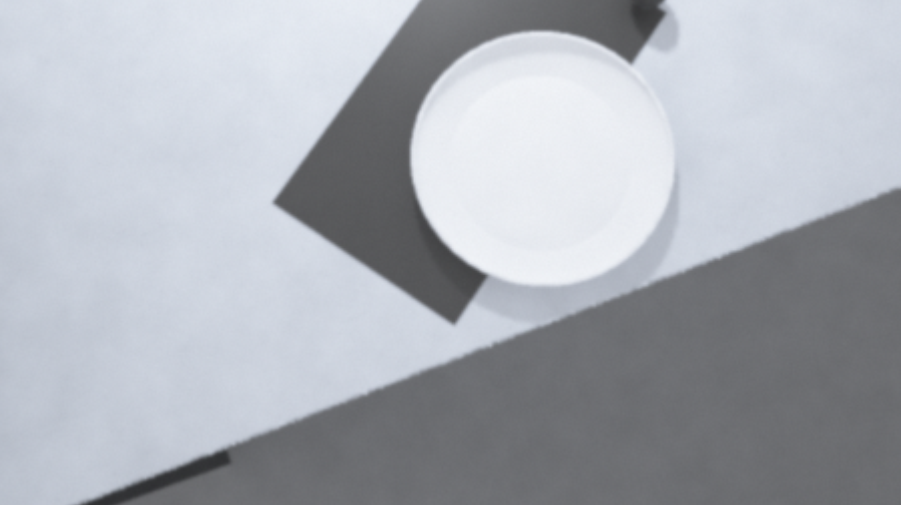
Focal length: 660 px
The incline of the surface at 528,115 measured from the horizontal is 0°.
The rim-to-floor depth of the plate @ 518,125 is 1.8 centimetres.
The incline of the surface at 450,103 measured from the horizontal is 21°.
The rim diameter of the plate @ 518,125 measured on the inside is 25.6 centimetres.
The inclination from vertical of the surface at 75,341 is 90°.
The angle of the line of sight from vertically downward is 11°.
